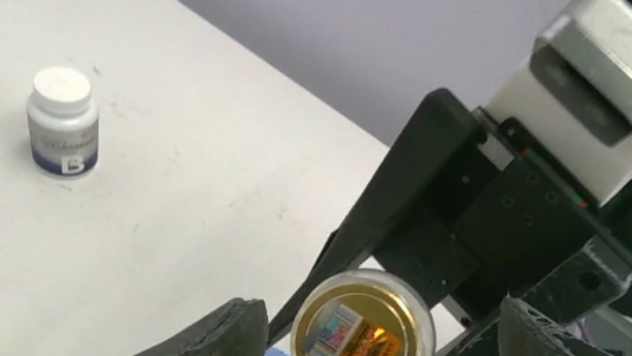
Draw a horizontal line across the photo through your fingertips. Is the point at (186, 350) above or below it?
Below.

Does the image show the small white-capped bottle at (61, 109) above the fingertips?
Yes.

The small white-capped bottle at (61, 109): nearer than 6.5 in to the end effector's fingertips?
No.

